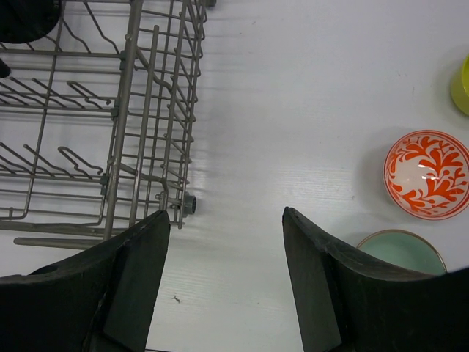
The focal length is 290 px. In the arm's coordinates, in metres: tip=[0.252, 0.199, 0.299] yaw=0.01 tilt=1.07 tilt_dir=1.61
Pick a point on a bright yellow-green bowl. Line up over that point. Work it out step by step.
Bright yellow-green bowl: at (458, 98)
Spot straight below the gripper: (245, 228)
Gap right in the image ≈ 0.306 m
Gap up in the image ≈ 0.174 m
Image right, in the arm's axes = (cos(yaw), sin(yaw)) = (cos(0.01), sin(0.01)) = (1.000, 0.010)
Image up, in the arm's axes = (-sin(yaw), cos(yaw)) = (-0.010, 1.000)
Move = gap right × image right + gap up × image up = 0.306 × (1.000, 0.010) + 0.174 × (-0.010, 1.000) = (0.304, 0.177) m
Target = tip + move = (0.252, 0.199) + (0.304, 0.177) = (0.556, 0.376) m
Length of the move = √(0.304² + 0.177²) = 0.352 m
Lined up already (within 0.02 m)? 0.352 ≥ 0.02, so no
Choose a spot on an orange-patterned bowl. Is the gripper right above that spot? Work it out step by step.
Orange-patterned bowl: at (427, 163)
Spot straight below the gripper: (245, 228)
Gap right in the image ≈ 0.256 m
Gap up in the image ≈ 0.083 m
Image right, in the arm's axes = (cos(yaw), sin(yaw)) = (cos(0.01), sin(0.01)) = (1.000, 0.010)
Image up, in the arm's axes = (-sin(yaw), cos(yaw)) = (-0.010, 1.000)
Move = gap right × image right + gap up × image up = 0.256 × (1.000, 0.010) + 0.083 × (-0.010, 1.000) = (0.255, 0.086) m
Target = tip + move = (0.252, 0.199) + (0.255, 0.086) = (0.507, 0.285) m
Length of the move = √(0.255² + 0.086²) = 0.269 m
Lined up (within 0.02 m)? 0.269 ≥ 0.02, so no
